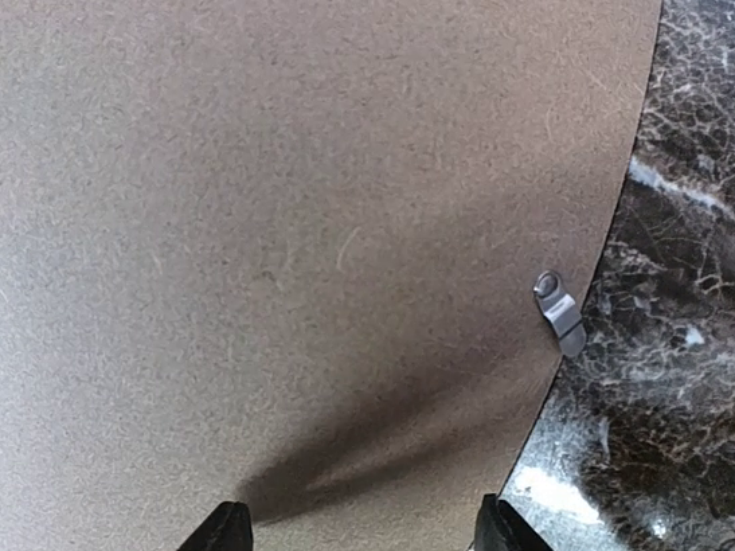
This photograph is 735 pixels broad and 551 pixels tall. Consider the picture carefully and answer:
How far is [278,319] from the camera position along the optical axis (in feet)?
0.286

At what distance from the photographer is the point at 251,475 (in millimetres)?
90

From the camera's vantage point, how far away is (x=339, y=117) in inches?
3.26

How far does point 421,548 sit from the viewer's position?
110 millimetres

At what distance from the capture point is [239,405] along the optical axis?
0.087 metres

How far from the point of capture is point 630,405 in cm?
8.9

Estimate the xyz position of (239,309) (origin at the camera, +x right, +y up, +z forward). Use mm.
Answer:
(-24, -6, 85)

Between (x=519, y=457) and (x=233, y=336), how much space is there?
0.259ft

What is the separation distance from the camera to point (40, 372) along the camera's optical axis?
7.3 centimetres

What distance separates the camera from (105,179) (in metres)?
0.073

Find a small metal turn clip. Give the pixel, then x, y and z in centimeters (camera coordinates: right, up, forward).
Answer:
(559, 311), at (4.4, -0.8, 9.9)

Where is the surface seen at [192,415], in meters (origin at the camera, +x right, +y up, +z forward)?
(-0.035, -0.028, 0.084)

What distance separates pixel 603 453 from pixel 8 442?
0.135m

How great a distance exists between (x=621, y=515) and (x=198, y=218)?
11.3cm

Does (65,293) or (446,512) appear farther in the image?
(446,512)

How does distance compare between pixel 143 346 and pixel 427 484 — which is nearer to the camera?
pixel 143 346

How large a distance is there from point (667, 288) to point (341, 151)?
73 millimetres
